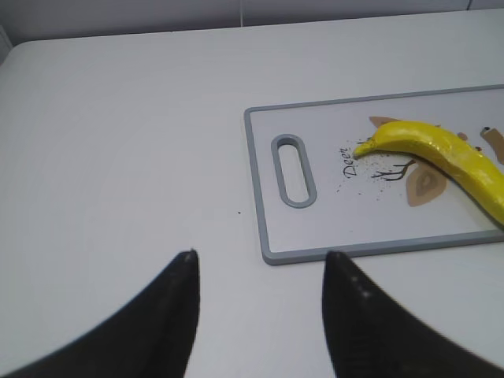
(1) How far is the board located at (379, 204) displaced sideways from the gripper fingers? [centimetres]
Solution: Right: 12.8cm
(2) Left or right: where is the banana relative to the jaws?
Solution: Right
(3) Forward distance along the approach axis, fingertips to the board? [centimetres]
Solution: ~27.1cm
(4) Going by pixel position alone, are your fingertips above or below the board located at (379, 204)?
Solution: Below
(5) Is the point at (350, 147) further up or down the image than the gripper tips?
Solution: Up
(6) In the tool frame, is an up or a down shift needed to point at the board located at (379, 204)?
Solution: Down
